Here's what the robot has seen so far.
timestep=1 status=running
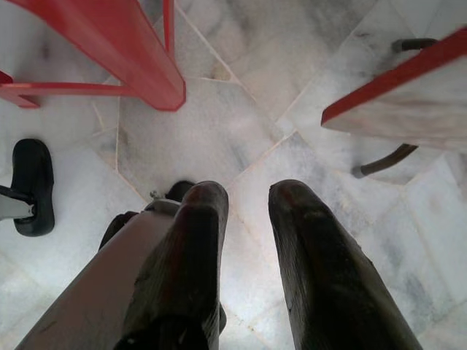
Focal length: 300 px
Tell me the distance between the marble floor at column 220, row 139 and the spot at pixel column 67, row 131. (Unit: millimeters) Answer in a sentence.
I get 318 mm.
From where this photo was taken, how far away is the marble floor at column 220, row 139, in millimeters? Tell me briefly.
638 mm from the camera.
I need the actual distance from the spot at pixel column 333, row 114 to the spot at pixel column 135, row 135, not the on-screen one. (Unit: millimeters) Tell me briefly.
Around 433 mm.
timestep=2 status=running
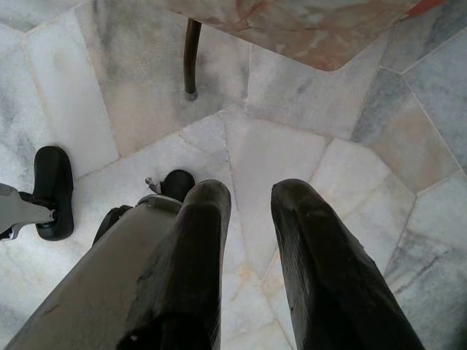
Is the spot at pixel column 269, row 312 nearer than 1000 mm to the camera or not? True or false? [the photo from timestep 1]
true
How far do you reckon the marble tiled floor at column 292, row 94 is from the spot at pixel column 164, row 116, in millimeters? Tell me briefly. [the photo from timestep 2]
Roughly 288 mm.
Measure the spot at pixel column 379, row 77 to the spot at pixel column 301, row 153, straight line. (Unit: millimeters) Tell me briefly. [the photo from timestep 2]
Around 246 mm.
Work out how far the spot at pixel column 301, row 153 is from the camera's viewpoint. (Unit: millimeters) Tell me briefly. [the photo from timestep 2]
Depth: 664 mm.
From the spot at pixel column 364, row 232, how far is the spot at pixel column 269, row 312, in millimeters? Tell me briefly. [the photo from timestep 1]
Looks like 287 mm.
